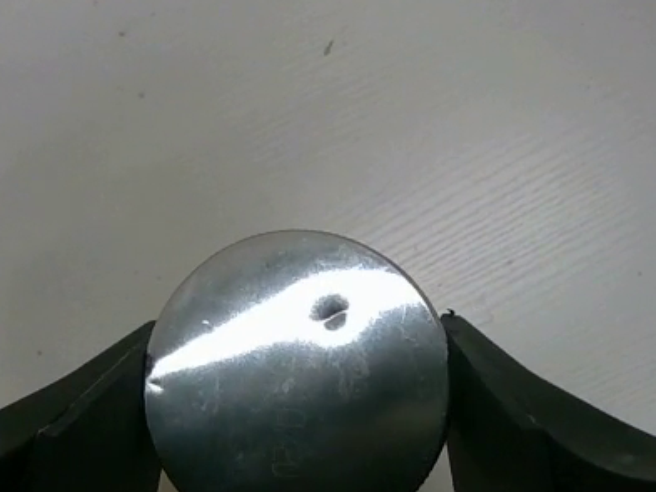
From the lens, the point at (301, 22) is about 0.292m away.
The point at (15, 145) lies at roughly 0.295m from the camera.
The distance from the camera to the point at (544, 152) is 0.272m.
